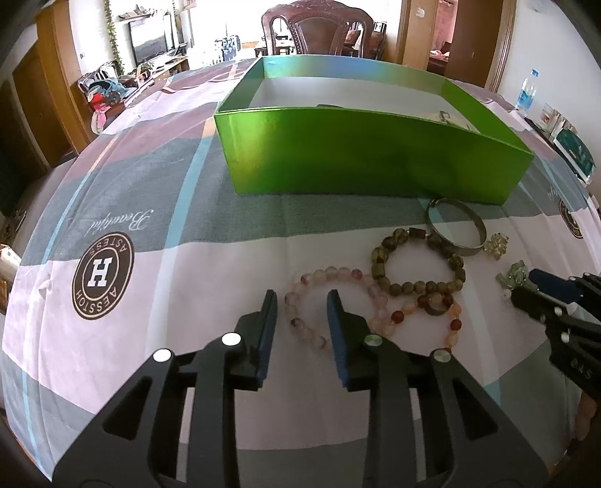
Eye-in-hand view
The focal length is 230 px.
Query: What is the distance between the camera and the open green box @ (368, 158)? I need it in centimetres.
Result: 14.7 centimetres
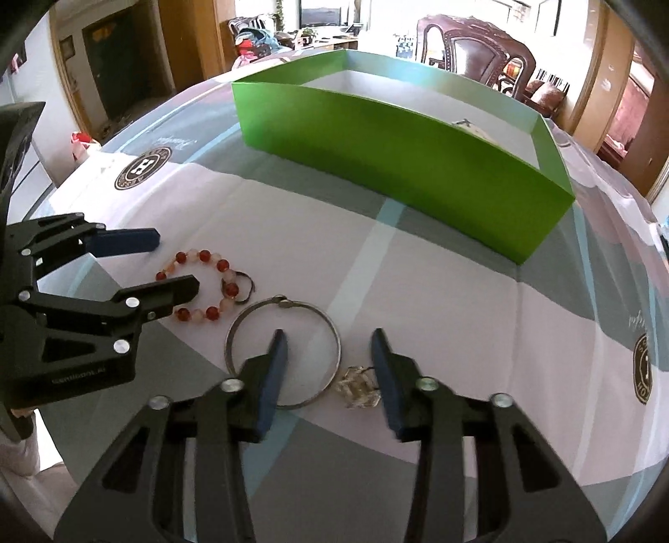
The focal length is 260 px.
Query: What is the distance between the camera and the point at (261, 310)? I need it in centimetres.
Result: 13.8 centimetres
